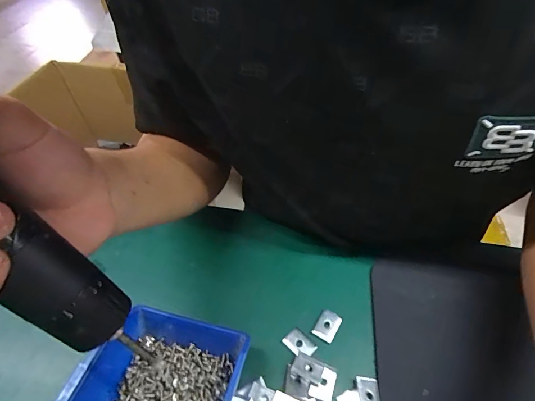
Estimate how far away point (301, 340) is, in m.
0.302
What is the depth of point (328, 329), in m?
0.315
